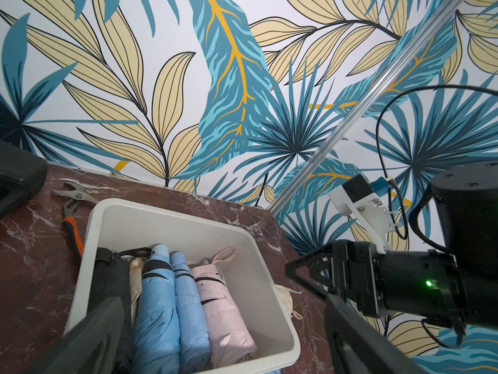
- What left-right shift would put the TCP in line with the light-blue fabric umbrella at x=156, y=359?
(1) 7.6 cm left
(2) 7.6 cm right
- 1
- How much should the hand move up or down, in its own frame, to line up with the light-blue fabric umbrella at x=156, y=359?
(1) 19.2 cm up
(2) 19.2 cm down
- 2
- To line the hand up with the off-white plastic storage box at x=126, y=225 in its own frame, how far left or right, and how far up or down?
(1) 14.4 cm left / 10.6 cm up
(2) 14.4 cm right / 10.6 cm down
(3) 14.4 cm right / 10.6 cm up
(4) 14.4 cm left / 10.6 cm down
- 4
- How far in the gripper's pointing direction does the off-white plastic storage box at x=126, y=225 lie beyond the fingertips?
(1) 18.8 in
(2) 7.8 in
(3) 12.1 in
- 2
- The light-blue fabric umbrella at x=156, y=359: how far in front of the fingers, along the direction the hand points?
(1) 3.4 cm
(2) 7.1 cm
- 2
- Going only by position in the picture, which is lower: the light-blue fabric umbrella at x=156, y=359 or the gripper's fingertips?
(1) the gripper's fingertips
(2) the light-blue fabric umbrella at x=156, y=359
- 2
